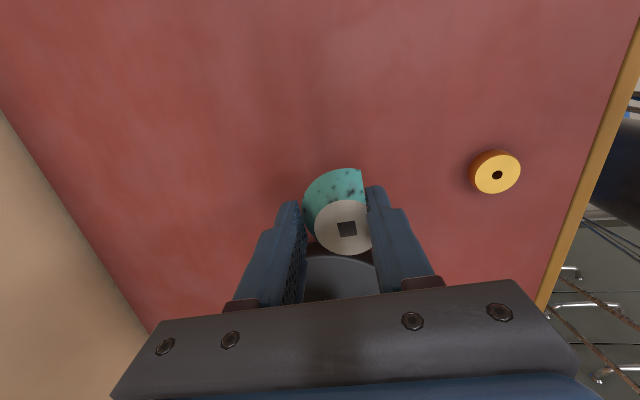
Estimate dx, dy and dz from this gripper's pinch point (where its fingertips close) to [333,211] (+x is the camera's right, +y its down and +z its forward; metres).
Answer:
(-0.002, -0.002, -0.019)

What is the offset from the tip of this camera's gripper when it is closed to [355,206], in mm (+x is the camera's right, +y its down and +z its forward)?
(9, -5, -22)

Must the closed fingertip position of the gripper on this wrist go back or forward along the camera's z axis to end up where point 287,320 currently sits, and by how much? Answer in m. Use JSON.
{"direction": "back", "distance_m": 0.090}

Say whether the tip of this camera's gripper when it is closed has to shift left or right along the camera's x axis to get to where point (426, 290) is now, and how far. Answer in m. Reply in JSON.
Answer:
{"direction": "right", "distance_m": 0.017}

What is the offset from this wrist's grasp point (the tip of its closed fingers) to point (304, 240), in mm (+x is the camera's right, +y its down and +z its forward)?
(-18, 16, -3)

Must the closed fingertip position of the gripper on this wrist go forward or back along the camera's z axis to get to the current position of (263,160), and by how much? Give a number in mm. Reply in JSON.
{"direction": "forward", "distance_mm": 42}

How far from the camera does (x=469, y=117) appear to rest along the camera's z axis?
6.60 inches

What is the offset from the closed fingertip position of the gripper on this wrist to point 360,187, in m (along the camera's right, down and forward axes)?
(0.012, -0.015, -0.019)

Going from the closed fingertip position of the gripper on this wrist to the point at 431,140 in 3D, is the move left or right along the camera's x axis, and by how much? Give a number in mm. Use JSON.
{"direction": "right", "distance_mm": 69}

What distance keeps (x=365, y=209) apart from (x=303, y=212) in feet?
0.13

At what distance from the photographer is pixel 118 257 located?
0.851ft

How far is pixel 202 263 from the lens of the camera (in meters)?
0.25

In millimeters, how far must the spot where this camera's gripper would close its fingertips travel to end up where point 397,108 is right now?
83

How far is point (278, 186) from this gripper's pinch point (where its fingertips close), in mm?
70

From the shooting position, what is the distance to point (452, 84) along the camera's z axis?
16.0 cm

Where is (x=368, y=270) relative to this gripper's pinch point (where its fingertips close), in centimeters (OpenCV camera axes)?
(3.1, 5.0, 5.4)

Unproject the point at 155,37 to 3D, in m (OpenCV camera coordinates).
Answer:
(-0.106, -0.105, 0.163)

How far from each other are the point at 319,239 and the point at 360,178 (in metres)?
0.04

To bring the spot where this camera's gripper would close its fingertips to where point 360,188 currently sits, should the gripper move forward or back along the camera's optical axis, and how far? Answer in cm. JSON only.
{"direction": "back", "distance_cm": 2.0}

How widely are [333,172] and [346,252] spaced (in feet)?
0.15
